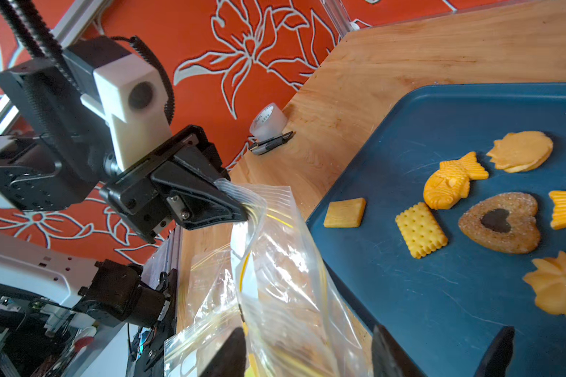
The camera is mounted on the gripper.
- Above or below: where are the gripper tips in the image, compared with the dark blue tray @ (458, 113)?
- below
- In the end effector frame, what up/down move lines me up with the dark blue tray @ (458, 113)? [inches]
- up 1.8 inches
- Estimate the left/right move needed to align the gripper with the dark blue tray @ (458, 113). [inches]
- right 6.8 inches
